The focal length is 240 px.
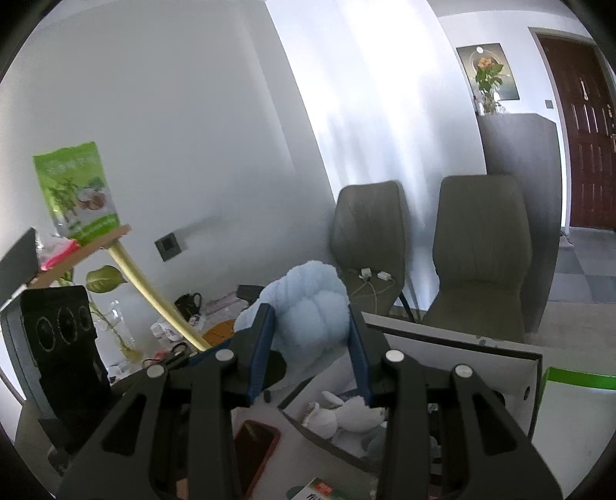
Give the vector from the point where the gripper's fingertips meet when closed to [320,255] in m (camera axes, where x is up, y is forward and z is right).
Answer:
(0.005, 1.134, 0.062)

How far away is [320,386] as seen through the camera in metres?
0.318

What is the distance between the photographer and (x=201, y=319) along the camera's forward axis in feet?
2.384

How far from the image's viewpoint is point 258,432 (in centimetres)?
31.9

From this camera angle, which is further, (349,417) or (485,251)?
(485,251)

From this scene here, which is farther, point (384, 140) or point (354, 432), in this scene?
point (384, 140)

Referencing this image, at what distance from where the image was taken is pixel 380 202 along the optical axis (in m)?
1.116

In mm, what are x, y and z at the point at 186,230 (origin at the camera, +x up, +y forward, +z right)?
(70, 788, -452)

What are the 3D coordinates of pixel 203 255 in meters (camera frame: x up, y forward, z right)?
(-0.023, 0.839, -0.402)

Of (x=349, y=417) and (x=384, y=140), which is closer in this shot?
(x=349, y=417)

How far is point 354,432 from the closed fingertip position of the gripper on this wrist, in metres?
0.294

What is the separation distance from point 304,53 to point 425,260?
136.7 centimetres

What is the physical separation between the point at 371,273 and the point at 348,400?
959mm

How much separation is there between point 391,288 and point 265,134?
0.939 m

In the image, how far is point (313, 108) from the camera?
1.141 metres

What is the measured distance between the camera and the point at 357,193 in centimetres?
119.3

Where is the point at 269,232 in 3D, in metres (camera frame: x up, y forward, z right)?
(0.076, 1.040, -0.172)

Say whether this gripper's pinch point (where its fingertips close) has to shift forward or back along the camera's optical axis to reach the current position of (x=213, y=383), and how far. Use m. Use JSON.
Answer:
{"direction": "back", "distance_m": 0.070}

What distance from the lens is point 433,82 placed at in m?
0.746

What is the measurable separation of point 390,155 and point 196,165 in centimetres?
89.1

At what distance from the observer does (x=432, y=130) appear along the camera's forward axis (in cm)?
87.1

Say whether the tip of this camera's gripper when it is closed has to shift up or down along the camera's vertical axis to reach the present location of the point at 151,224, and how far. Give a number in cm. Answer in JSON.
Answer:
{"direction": "up", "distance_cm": 12.5}

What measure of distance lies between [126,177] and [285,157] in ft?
2.369

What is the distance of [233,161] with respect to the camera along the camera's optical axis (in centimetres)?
89.3

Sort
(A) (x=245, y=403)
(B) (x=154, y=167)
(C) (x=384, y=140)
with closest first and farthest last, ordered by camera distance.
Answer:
(A) (x=245, y=403), (B) (x=154, y=167), (C) (x=384, y=140)

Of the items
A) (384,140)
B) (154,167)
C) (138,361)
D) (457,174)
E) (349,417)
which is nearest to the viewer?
(349,417)

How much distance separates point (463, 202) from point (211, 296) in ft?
3.723
